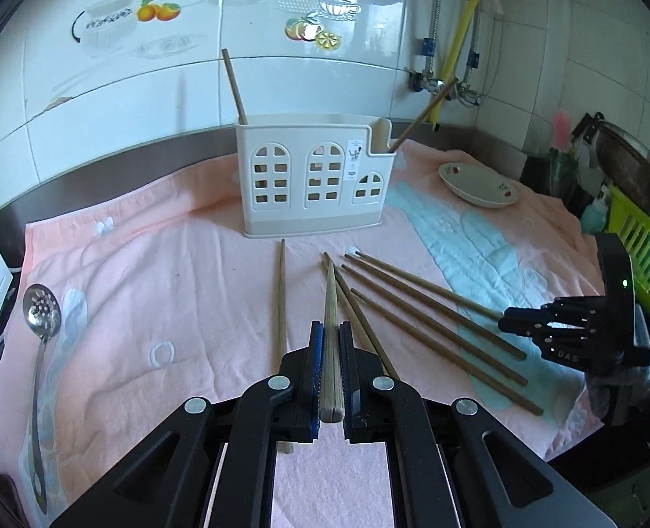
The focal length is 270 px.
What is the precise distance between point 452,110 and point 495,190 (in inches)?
8.88

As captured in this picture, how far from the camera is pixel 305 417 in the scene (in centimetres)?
6.4

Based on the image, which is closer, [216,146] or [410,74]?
[216,146]

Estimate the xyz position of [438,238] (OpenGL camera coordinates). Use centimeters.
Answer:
(16.3, 3.7, -36.5)

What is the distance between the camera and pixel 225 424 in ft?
0.202

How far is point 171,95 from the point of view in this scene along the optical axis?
28.4cm

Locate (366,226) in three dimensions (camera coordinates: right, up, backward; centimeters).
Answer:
(5.7, 5.2, -36.9)

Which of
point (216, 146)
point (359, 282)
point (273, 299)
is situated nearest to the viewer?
point (273, 299)

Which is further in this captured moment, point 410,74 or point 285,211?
point 410,74

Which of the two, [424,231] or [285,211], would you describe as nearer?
[285,211]

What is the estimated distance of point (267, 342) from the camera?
223 millimetres

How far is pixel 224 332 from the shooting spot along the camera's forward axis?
22.5cm

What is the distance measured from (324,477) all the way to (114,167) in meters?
0.437

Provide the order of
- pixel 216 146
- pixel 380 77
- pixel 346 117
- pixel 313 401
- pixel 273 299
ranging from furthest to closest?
pixel 380 77 > pixel 216 146 > pixel 346 117 > pixel 273 299 > pixel 313 401

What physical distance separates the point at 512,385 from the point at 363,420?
224mm

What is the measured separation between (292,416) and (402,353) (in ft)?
0.587

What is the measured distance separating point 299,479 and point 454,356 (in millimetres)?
168

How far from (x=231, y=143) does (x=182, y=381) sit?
0.326 metres

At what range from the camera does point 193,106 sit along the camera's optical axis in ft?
1.026

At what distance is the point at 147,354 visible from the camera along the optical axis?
194 millimetres

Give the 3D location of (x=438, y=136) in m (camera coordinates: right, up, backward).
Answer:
(0.260, 0.295, -0.537)

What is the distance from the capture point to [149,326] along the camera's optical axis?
0.216 metres

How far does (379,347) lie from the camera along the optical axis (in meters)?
0.222
